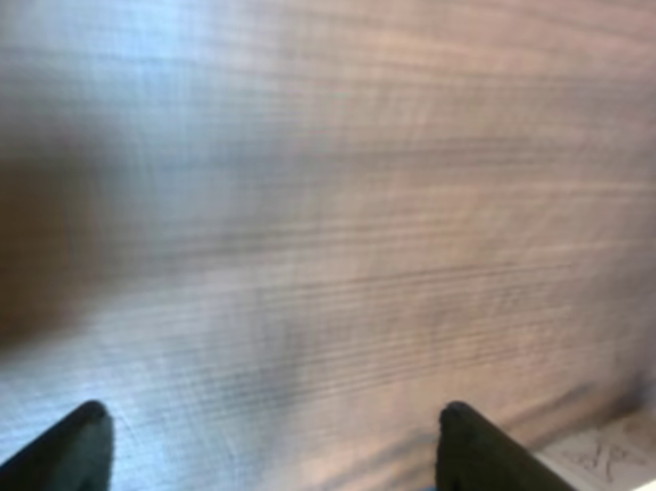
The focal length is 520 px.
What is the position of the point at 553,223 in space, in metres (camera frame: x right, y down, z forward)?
(0.075, -0.007, 0.185)

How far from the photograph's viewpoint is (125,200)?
0.12 metres

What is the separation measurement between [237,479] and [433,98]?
121 mm

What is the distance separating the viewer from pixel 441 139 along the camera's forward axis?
0.16 meters

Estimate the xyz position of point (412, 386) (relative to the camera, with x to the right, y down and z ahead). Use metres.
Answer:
(0.026, 0.044, 0.167)

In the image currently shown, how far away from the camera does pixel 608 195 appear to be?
19.7 centimetres

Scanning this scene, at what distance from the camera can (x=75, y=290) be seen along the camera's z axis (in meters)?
0.11

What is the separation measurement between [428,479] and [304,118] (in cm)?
12.5

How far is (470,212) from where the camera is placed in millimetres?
167

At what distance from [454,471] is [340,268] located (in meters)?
0.07

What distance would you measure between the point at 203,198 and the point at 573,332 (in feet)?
0.48

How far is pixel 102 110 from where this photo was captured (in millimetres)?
111

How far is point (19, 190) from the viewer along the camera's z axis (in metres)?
0.10

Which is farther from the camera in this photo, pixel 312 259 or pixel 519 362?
pixel 519 362

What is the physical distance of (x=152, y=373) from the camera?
12.6 cm

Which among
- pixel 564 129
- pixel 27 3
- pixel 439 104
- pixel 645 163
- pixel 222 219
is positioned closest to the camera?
pixel 27 3

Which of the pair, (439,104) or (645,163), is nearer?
(439,104)

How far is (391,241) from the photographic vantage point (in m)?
0.15

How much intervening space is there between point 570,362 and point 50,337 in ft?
0.58

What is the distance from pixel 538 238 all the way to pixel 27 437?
164 millimetres

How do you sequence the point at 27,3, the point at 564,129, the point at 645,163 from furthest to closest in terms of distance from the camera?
the point at 645,163, the point at 564,129, the point at 27,3

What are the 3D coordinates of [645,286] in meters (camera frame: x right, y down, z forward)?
(0.122, 0.016, 0.216)

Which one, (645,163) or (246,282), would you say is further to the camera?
(645,163)
